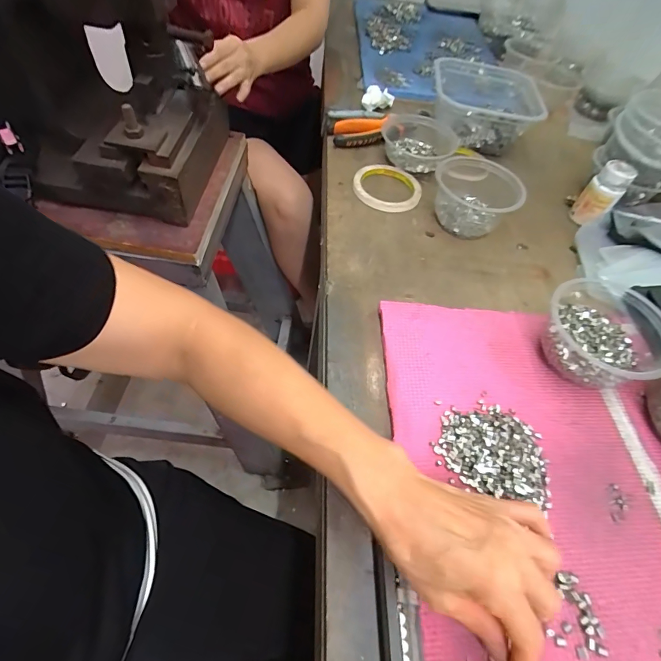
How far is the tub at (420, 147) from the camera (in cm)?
61.6
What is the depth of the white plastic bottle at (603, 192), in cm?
55.6
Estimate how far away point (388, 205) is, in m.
0.57
